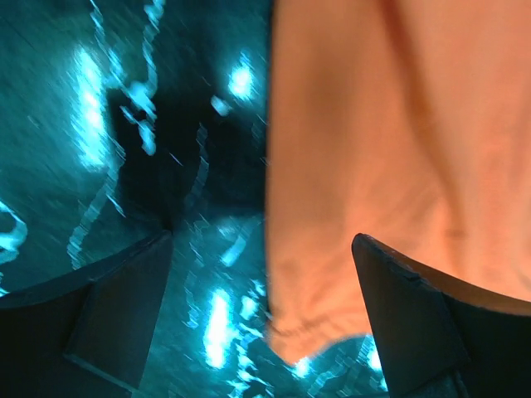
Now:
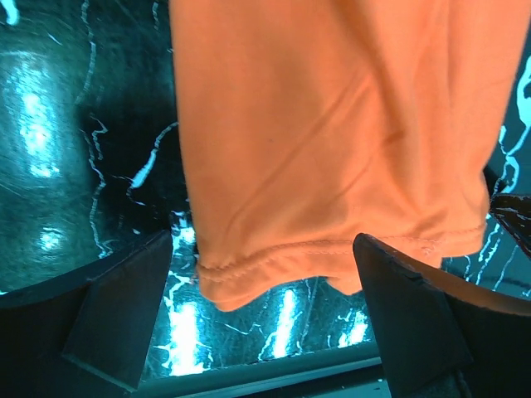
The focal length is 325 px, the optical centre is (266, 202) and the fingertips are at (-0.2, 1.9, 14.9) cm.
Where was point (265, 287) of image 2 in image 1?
[324, 344]
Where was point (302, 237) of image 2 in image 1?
[361, 305]
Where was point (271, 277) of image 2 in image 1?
[330, 336]
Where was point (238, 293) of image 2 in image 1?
[302, 350]
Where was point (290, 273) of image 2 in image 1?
[348, 333]
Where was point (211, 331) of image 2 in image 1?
[273, 373]
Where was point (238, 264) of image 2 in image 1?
[305, 329]
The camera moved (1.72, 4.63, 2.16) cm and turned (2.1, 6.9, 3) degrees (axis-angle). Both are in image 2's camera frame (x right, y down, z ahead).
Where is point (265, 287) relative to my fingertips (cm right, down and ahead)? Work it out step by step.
Match in image 1: (324, 344)
Lens distortion: small
With the camera's turn undone = (324, 344) rotated by (-2.1, -6.9, -3) degrees = (293, 354)
Shift in y = 354 − 287 = 67 px
Pixels from centre = 354 − 202 = 152 px
Depth = (focal length × move down − pixels from centre × move ahead) / shift = (325 × 4.63 − 152 × 2.16) / 67 = (1504.75 − 328.32) / 67 = 1176.43 / 67 = 17.6 cm
Right of the camera = (x − centre x) × depth / focal length = (265 − 266) × 17.6 / 325 = -0.1 cm
Down from the camera = (y − centre y) × depth / focal length = (287 − 202) × 17.6 / 325 = 4.6 cm
Offset = (right, down, depth) − fingertips = (-0.1, 4.6, 17.6) − (-0.2, 1.9, 14.9) = (0.1, 2.7, 2.7) cm
Would the fingertips close on that exact spot? no
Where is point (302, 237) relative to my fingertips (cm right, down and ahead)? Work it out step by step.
Match in image 1: (361, 305)
Lens distortion: small
With the camera's turn undone = (361, 305) rotated by (-2.1, -6.9, -3) degrees = (326, 311)
Shift in y = 311 − 237 = 74 px
Pixels from centre = 311 − 202 = 109 px
Depth = (focal length × move down − pixels from centre × move ahead) / shift = (325 × 4.63 − 109 × 2.16) / 74 = (1504.75 − 235.44) / 74 = 1269.31 / 74 = 17.2 cm
Right of the camera = (x − centre x) × depth / focal length = (302 − 266) × 17.2 / 325 = 1.9 cm
Down from the camera = (y − centre y) × depth / focal length = (237 − 202) × 17.2 / 325 = 1.9 cm
Offset = (right, down, depth) − fingertips = (1.9, 1.9, 17.2) − (-0.2, 1.9, 14.9) = (2.1, 0.0, 2.3) cm
Would the fingertips close on that exact spot? maybe
